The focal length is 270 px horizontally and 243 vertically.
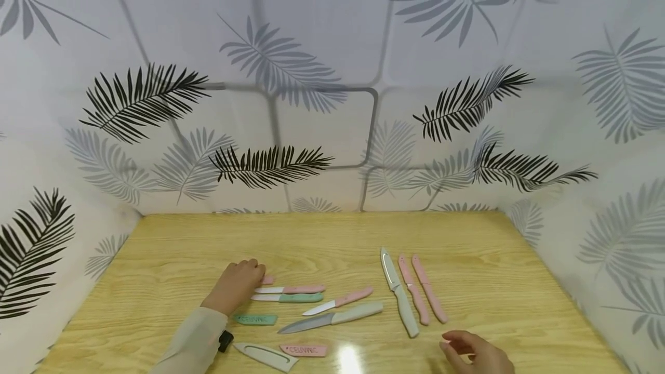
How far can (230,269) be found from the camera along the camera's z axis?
51.3 centimetres

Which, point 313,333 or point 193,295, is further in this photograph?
point 193,295

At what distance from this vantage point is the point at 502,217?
74.6 centimetres

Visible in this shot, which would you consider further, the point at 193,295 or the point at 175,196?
the point at 175,196

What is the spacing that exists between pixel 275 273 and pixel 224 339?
175 millimetres

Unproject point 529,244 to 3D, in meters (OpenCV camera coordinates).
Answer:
(0.495, 0.158, 0.669)

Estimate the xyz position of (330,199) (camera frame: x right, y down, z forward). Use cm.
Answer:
(-0.1, 3.4, 69.8)

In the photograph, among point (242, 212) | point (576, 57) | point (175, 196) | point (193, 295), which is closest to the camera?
point (576, 57)

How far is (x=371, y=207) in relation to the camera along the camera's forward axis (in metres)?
0.734

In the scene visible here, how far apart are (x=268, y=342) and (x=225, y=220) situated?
1.176ft

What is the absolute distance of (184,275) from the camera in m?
0.586

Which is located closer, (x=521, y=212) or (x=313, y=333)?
(x=313, y=333)

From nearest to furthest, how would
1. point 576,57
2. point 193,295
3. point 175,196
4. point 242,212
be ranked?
1. point 576,57
2. point 193,295
3. point 175,196
4. point 242,212

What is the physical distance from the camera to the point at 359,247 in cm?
65.6

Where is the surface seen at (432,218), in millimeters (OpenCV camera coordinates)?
(283, 94, 748)

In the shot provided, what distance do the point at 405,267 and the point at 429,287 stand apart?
0.065m

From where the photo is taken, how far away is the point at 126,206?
0.655 metres

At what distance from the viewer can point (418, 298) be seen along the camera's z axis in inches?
21.72

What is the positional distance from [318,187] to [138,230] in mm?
473

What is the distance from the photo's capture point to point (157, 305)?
0.534 m

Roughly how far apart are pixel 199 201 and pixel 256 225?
156 mm

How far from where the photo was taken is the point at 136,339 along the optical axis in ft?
1.595

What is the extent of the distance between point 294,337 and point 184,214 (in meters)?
0.465
